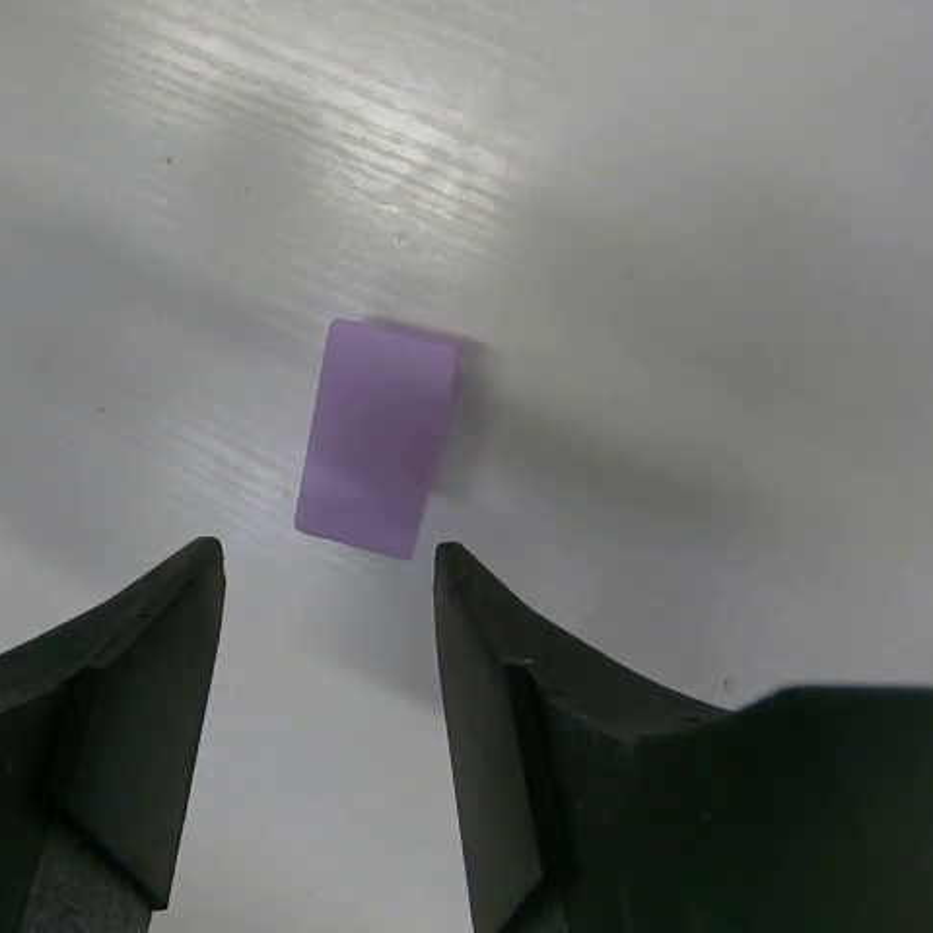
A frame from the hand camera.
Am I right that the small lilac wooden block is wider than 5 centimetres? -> nope
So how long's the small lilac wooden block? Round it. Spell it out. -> five centimetres
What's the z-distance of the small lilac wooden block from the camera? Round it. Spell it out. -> seventeen centimetres
